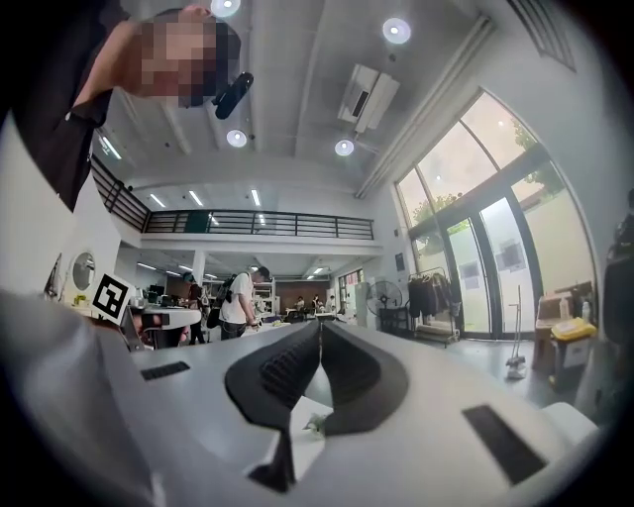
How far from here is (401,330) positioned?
10.988ft

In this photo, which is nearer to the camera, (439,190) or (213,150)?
(439,190)

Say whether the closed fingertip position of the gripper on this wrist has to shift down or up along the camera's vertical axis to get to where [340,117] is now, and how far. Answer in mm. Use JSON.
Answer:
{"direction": "up", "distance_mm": 3397}

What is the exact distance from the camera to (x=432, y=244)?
3.077 m

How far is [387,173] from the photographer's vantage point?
4.214m

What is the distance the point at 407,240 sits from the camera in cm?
367.1

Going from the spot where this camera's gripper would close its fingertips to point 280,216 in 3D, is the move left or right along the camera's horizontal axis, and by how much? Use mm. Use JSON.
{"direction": "left", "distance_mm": 1267}

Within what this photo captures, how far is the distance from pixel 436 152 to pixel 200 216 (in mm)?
6901

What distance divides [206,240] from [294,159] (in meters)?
4.122

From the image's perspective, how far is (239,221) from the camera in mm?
4301

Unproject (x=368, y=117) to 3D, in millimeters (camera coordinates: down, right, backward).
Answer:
(-3322, 1173, -2879)

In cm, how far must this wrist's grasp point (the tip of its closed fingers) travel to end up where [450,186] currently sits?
401.0

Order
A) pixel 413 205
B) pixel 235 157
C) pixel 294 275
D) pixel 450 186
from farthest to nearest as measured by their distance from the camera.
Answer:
pixel 294 275 → pixel 235 157 → pixel 413 205 → pixel 450 186

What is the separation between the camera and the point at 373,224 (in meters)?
4.988

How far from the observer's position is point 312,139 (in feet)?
13.990

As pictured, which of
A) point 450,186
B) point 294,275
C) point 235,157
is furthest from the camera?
point 294,275

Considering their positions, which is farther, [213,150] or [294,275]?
[294,275]

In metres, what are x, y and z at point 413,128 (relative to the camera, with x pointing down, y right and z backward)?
(-2.950, 2.228, -2.628)

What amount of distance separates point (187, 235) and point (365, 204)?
5.964m

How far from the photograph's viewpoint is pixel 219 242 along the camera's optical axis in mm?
3674

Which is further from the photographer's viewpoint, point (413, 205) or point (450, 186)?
point (413, 205)

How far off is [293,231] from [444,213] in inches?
155.97

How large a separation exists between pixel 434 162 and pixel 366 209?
2768 mm

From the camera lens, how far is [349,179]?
5367 millimetres

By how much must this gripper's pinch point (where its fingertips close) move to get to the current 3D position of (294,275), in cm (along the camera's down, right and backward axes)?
(115.1, -124.6, -694.5)

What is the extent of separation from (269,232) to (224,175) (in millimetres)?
2835

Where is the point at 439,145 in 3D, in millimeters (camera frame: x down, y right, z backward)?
(-2573, 2879, -2586)
